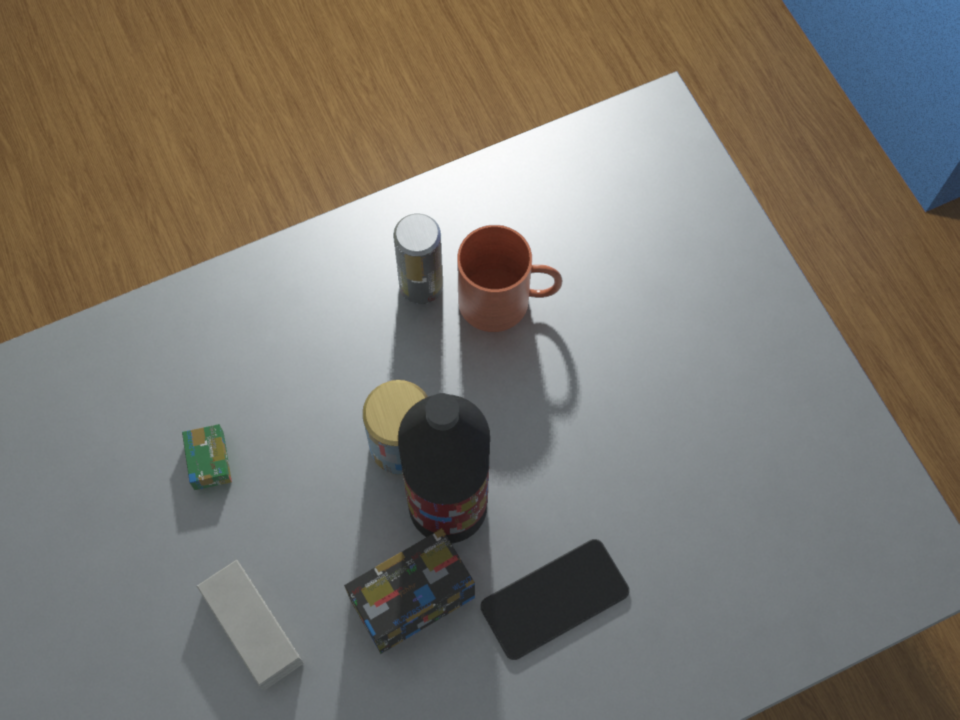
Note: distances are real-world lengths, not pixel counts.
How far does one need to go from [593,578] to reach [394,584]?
22.3 centimetres

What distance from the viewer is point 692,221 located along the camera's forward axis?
1588 millimetres

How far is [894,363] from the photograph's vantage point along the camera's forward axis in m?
2.217

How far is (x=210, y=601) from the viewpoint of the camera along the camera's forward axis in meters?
1.372

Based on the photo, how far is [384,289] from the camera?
155.1 centimetres

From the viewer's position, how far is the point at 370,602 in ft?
4.369

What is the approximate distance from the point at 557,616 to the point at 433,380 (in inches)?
12.07

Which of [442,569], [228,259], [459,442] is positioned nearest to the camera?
[459,442]

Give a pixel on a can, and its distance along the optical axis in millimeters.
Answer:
(419,258), 1429 millimeters

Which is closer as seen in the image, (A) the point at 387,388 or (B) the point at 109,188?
(A) the point at 387,388

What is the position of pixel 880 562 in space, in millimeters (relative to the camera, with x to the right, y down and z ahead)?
(439, 222, 1429)

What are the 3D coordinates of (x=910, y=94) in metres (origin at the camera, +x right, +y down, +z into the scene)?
(0.732, -0.451, 2.218)

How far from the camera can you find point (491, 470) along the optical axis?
146.7 cm

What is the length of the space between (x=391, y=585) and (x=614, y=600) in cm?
24.6

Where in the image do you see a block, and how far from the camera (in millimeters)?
[250,625], 1363 millimeters

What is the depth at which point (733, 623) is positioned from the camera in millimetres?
1403

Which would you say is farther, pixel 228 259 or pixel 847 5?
pixel 847 5

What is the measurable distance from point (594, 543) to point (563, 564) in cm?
4.2

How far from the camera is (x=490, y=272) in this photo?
5.105ft
